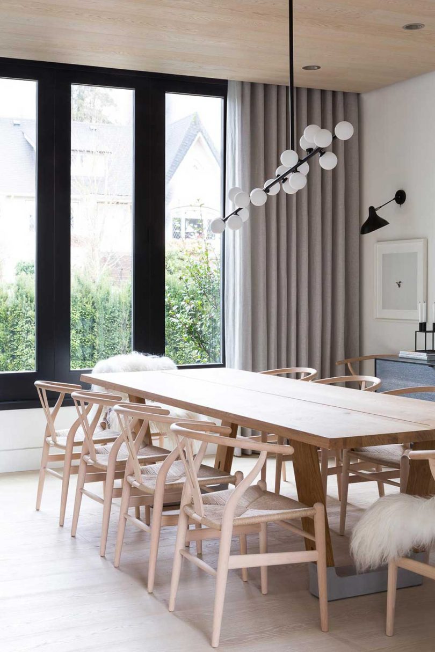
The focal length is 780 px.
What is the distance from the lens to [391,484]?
379 centimetres

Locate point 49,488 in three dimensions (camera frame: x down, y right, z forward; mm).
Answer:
(994, -1026, 4781)

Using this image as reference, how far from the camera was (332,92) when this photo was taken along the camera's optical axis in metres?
6.05

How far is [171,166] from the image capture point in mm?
5797

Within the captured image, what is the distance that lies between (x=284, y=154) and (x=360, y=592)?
1.91 meters

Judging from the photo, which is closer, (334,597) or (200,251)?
(334,597)

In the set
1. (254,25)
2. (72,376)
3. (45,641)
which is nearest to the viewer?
(45,641)

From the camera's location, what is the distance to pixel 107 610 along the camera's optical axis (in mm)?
2900

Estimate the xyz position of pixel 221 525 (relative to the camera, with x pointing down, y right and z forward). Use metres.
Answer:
(0.66, 0.01, 2.59)

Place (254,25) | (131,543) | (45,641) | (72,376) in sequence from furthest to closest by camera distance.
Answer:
(72,376)
(254,25)
(131,543)
(45,641)

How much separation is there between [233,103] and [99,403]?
315cm

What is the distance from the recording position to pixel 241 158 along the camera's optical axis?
5.77m

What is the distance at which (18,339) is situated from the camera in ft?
17.6

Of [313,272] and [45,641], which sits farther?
[313,272]

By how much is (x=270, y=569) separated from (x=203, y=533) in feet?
2.36

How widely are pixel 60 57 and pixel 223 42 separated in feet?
3.69

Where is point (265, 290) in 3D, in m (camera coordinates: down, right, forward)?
(-0.27, 0.36, 5.86)

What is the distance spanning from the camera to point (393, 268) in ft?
19.1

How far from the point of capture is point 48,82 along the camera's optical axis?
5348 millimetres

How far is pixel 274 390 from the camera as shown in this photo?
12.5 feet

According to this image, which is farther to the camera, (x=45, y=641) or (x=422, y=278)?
(x=422, y=278)

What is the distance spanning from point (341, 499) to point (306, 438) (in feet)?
4.36

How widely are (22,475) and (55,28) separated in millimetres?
2809
